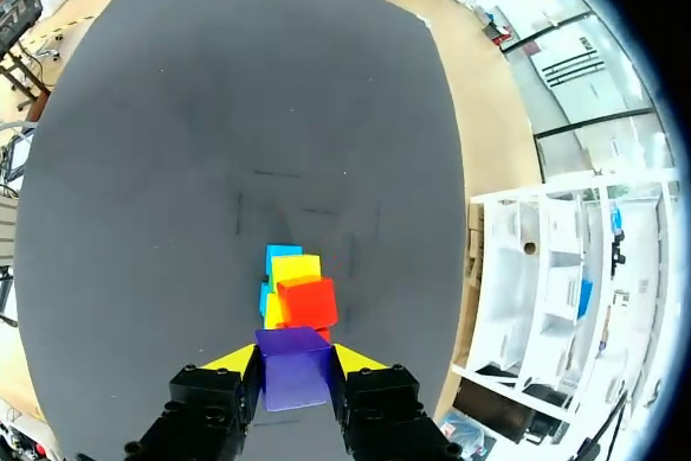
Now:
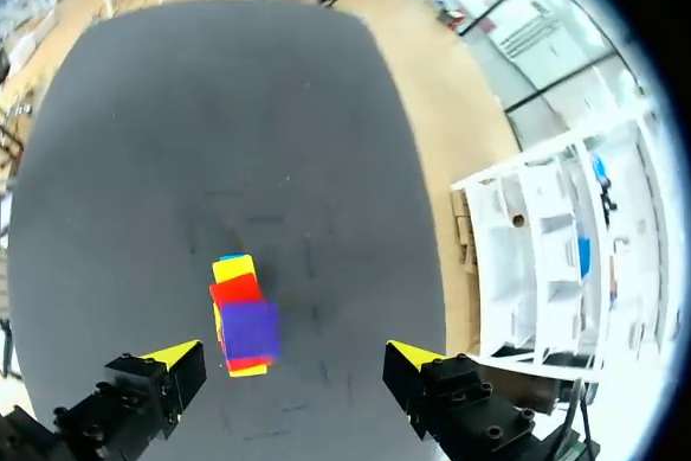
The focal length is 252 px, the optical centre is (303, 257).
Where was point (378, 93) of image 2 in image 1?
[436, 101]
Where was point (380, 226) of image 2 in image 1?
[420, 236]
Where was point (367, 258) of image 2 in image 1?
[403, 265]
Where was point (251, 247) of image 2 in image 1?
[298, 236]
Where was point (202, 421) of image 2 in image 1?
hidden
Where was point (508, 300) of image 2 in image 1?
[502, 322]
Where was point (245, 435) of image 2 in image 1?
[256, 421]
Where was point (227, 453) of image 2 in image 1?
hidden
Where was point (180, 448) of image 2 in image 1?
hidden
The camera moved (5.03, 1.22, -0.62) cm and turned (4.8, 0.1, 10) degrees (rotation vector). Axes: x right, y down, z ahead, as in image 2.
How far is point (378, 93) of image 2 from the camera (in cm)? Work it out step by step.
In image 1: (436, 101)
Lens distortion: too large to triangulate
Depth by eye ≈ 35.4 cm
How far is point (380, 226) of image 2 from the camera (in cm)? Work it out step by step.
In image 1: (420, 236)
Lens distortion: too large to triangulate
Depth by eye ≈ 32.3 cm
